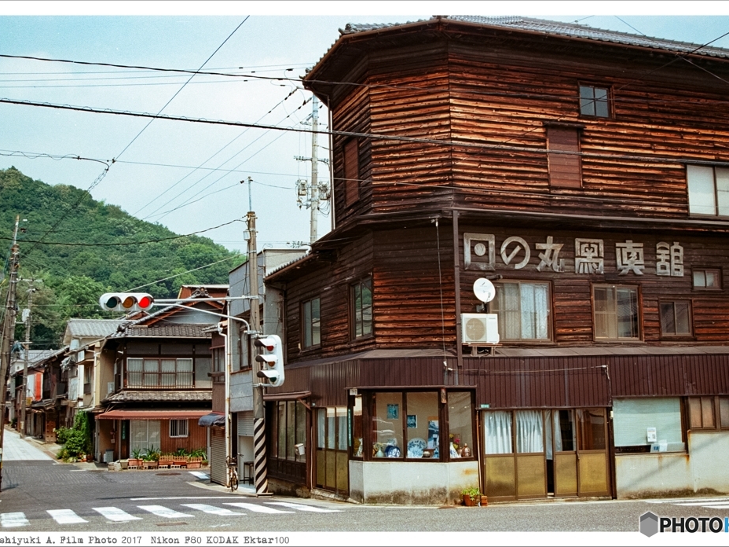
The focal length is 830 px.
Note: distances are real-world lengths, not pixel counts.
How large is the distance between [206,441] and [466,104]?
110ft

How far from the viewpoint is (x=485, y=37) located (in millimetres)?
22664

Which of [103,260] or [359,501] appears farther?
[103,260]

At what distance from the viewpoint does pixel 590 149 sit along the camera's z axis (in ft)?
78.0

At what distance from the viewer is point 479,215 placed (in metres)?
21.6

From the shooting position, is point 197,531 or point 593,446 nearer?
point 197,531

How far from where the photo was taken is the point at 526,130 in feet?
76.1

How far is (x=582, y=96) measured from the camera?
2394 cm

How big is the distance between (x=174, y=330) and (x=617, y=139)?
34004 millimetres

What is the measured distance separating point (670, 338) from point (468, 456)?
7378mm

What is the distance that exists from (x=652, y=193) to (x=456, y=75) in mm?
6931

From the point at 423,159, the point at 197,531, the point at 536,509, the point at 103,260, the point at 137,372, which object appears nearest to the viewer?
the point at 197,531

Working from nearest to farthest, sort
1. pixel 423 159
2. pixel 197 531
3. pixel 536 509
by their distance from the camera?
pixel 197 531
pixel 536 509
pixel 423 159

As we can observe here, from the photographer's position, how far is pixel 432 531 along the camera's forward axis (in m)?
14.6

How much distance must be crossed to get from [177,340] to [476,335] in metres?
33.2

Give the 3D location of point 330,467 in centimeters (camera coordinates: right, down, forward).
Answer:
(-100, 567, 2425)

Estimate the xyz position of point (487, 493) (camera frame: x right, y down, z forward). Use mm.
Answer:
(3069, 5499, 20620)

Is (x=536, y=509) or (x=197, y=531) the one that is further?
(x=536, y=509)

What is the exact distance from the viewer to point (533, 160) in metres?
23.3

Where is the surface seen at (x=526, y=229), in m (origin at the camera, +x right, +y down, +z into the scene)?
(4.48, -1.20, 22.81)

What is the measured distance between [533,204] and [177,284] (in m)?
51.2

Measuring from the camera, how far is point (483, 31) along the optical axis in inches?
883

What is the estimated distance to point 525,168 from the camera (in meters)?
23.2
